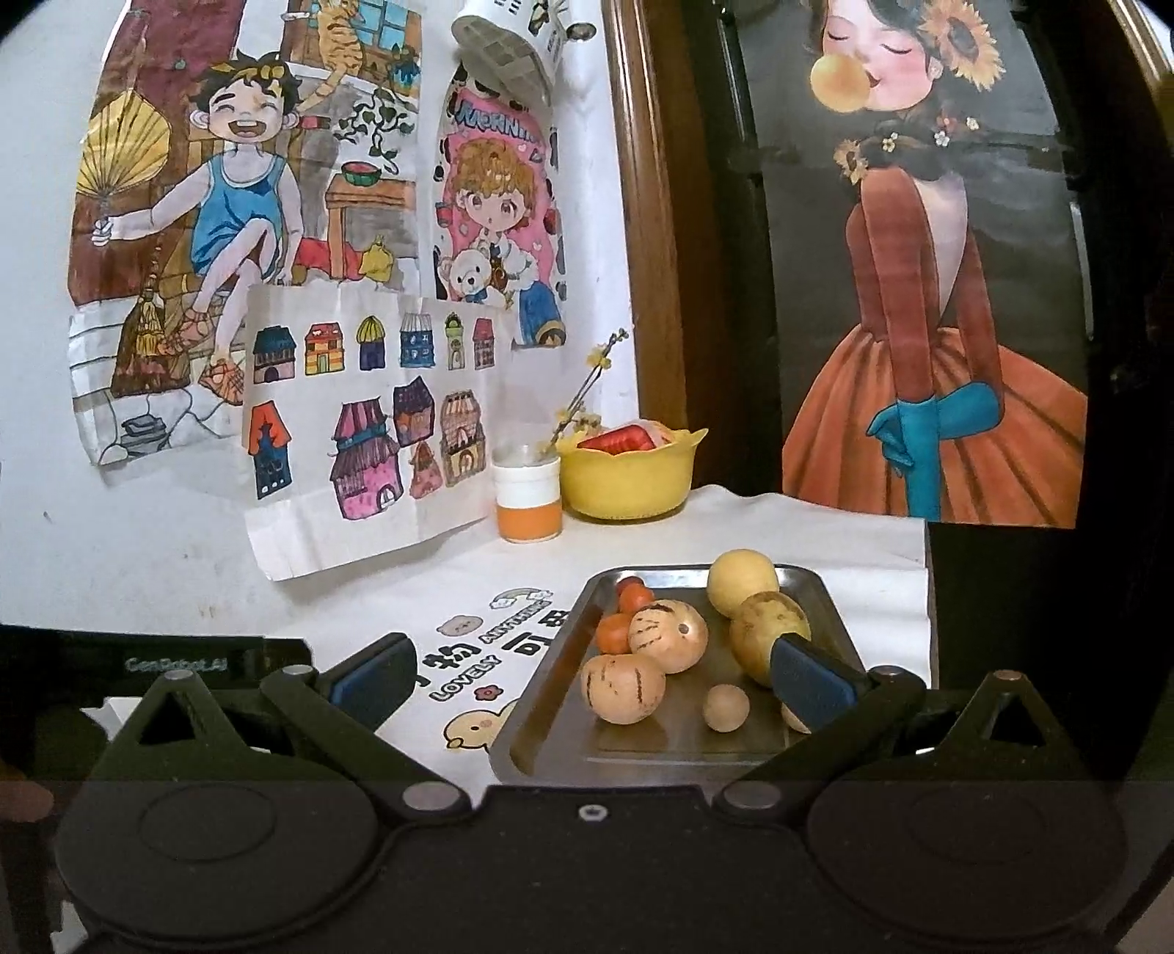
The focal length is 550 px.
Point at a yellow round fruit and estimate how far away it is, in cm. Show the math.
Position in the image: (739, 574)
Edge pixels: (708, 596), (771, 560)
Size in the image = sqrt((771 - 708)^2 + (596 - 560)^2) = 73 px
Physical size ≈ 5.6 cm
Distance = focal length * physical size / size in the image = 550 * 5.6 / 73 = 42.2 cm
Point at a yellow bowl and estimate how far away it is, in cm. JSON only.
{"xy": [633, 485], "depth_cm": 66.0}
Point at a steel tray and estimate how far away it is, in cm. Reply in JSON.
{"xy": [552, 743], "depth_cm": 28.5}
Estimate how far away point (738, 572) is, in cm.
40.0
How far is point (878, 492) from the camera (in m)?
0.894
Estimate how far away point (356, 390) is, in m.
0.475
